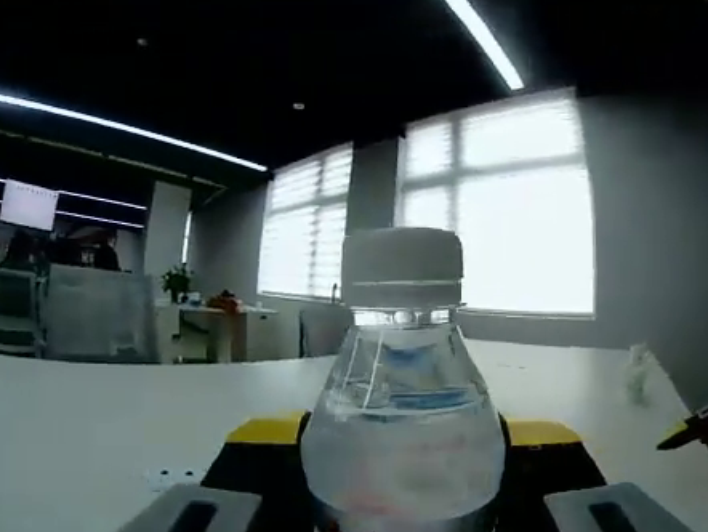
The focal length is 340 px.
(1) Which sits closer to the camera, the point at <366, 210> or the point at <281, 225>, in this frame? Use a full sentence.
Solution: Out of the point at <366, 210> and the point at <281, 225>, closest to the camera is the point at <366, 210>.
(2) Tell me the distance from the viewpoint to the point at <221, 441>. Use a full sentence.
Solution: In camera coordinates, the point at <221, 441> has a depth of 0.45 m.
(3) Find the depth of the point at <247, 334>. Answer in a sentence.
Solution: The distance from the camera to the point at <247, 334> comes out to 3.28 m.
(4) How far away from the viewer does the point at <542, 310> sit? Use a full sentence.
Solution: By my estimate, the point at <542, 310> is 2.11 m from the camera.
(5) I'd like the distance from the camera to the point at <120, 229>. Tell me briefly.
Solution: The depth of the point at <120, 229> is 5.01 m.
